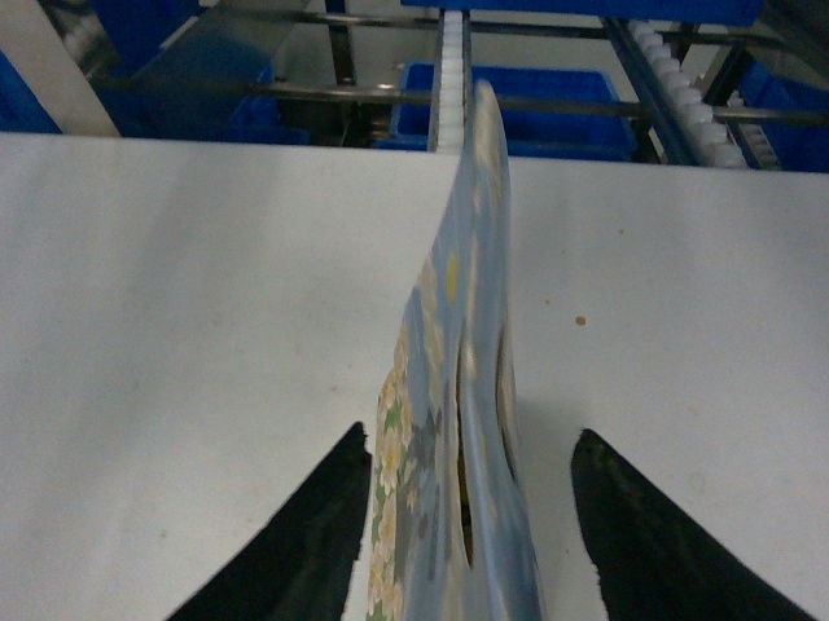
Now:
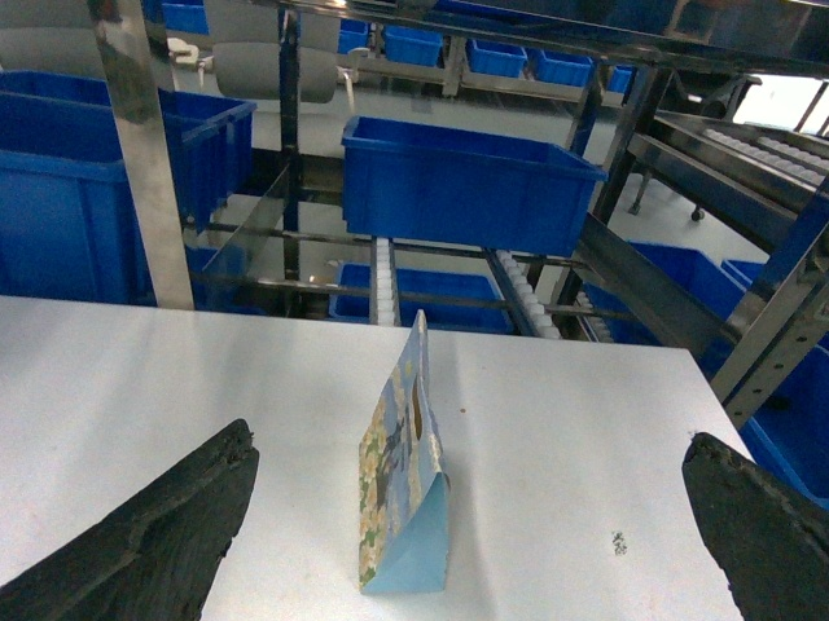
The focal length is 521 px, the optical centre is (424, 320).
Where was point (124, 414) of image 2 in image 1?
out of view
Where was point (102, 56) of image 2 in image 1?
out of view
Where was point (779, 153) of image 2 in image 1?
out of view
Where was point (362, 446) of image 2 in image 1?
[380, 405]
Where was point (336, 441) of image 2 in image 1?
[336, 386]
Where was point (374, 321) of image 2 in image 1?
[433, 143]
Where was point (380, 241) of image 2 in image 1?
[449, 15]
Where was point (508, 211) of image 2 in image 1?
out of view
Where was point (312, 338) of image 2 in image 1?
[309, 180]
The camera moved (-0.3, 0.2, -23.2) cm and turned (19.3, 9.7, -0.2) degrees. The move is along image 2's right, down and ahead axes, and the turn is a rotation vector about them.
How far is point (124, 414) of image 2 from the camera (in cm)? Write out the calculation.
In image 1: out of view, so can't triangulate
Estimated depth: about 42.3 cm
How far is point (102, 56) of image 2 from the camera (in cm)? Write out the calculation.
In image 1: out of view, so can't triangulate
Estimated depth: about 37.9 cm
